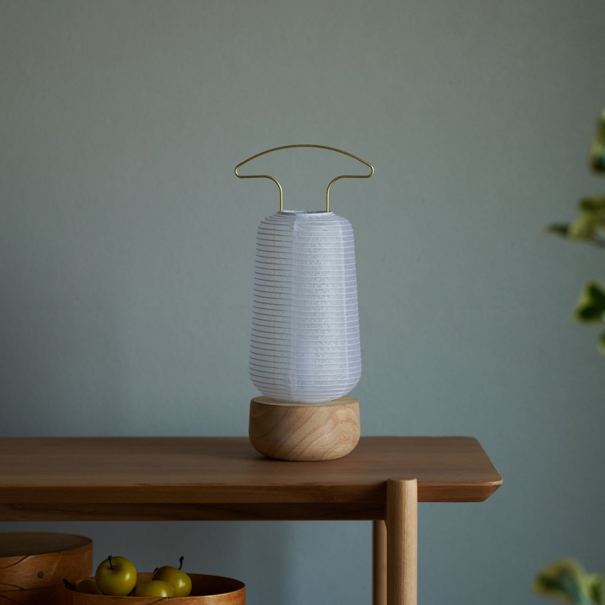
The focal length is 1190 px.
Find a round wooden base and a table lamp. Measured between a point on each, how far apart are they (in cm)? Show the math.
Round wooden base: pixel (304, 429), depth ≈ 144.0 cm
Table lamp: pixel (305, 331), depth ≈ 145.5 cm
Gap in the image plane ≈ 11.8 cm
Depth gap = 145.5 - 144.0 = 1.5 cm
Straight-line distance = √(gap in the image plane² + depth gap²) = √(11.8² + 1.5²) = 11.9 cm
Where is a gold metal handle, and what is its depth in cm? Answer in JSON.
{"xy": [304, 145], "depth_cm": 142.2}
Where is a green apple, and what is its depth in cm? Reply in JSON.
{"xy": [175, 578], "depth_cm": 146.9}
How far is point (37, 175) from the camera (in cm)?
179.0
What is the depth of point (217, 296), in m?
1.794
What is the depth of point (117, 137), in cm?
178.1
